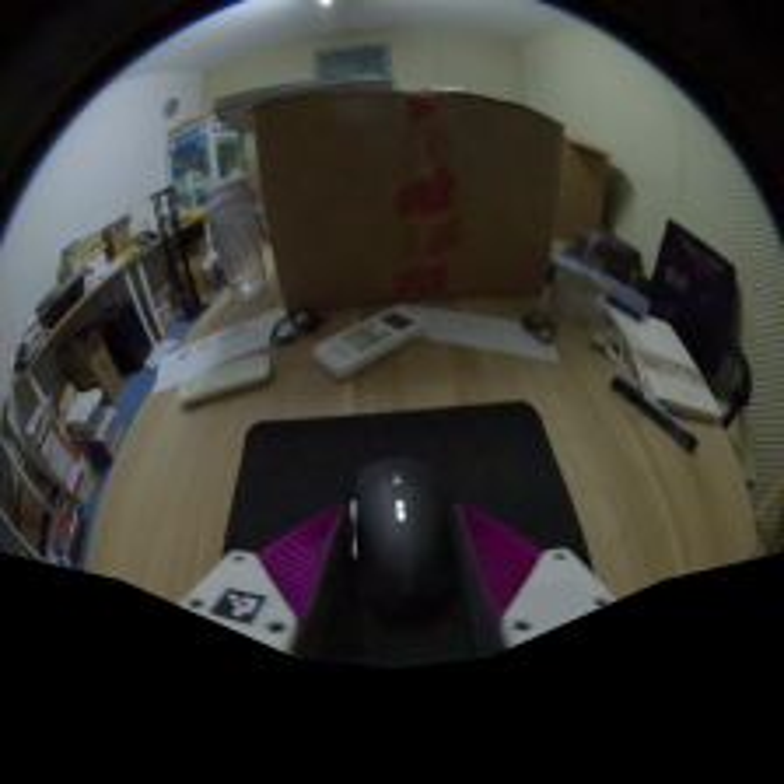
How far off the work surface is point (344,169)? 19.9 cm
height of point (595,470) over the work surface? 0.0 cm
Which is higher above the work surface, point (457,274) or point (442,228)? point (442,228)
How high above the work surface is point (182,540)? 0.0 cm
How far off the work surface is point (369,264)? 6.9 cm
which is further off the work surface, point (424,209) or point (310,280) point (424,209)
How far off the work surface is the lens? 20.2 cm
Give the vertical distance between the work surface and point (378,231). 11.4 cm
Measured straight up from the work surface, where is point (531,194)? 17.4 cm
